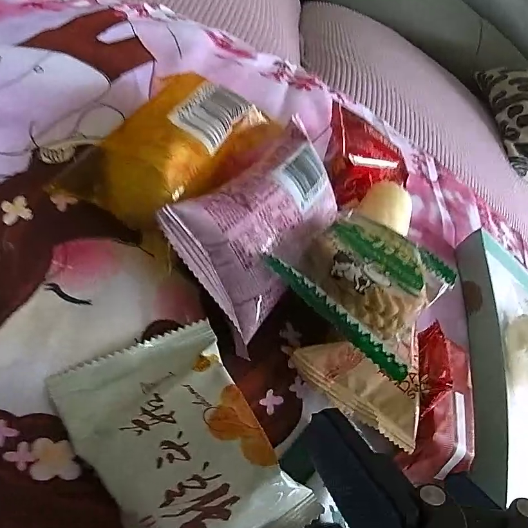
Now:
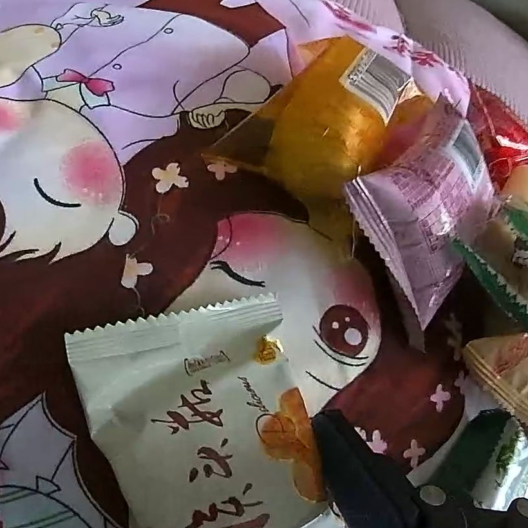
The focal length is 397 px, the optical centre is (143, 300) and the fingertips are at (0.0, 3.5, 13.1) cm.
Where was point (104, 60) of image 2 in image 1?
out of view
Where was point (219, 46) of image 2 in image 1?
[82, 83]
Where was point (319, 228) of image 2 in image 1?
[150, 250]
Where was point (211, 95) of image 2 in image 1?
[65, 131]
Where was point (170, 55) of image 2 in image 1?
[34, 94]
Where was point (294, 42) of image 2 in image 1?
[158, 74]
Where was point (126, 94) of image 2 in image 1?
out of view
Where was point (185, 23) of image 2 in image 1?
[55, 61]
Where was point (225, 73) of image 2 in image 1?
[82, 109]
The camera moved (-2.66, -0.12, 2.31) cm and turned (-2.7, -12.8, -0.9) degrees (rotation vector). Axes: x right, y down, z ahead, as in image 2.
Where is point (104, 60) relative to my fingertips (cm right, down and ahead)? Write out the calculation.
Match in image 1: out of view, so can't triangulate
Depth ≈ 15.6 cm
Right of the camera ≈ -1.8 cm
Down from the camera ≈ -10.9 cm
Offset = (right, down, depth) − fingertips = (-1.8, -10.9, 15.6) − (0.0, 3.5, 13.1) = (-1.8, -14.4, 2.5) cm
Between the fingers? no
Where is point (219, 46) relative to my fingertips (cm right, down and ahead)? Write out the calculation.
Match in image 1: (82, 83)
Lens distortion: too large to triangulate
Depth ≈ 16.6 cm
Right of the camera ≈ 3.8 cm
Down from the camera ≈ -12.7 cm
Offset = (right, down, depth) − fingertips = (3.8, -12.7, 16.6) − (0.0, 3.5, 13.1) = (3.8, -16.2, 3.5) cm
Between the fingers? no
